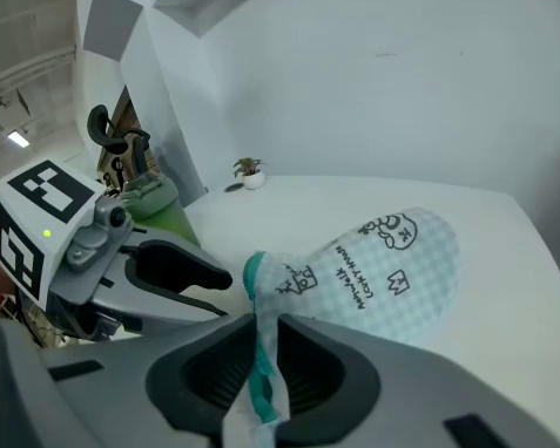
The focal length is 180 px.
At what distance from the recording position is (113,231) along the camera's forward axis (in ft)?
0.358

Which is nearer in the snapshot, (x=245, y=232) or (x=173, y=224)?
(x=173, y=224)

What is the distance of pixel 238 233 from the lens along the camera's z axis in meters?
0.318

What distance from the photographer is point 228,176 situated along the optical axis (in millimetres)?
699

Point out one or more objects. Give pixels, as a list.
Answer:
- pale checked fabric pencil pouch (390, 266)

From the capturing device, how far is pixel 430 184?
330mm

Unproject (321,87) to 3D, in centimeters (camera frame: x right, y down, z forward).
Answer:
(11.1, -36.0, 39.7)

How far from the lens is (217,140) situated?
627mm

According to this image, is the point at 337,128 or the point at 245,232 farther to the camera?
the point at 337,128

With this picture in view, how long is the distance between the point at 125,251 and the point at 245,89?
0.610 meters

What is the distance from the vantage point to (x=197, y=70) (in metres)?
0.489

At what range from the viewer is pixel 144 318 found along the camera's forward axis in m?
0.088

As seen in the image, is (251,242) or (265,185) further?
(265,185)

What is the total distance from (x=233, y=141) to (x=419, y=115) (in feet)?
2.061

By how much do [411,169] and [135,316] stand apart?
564mm

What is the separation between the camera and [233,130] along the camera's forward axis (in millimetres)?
637

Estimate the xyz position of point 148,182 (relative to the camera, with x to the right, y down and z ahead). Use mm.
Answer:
(-178, -58, 203)

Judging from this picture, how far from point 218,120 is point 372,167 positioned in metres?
0.571
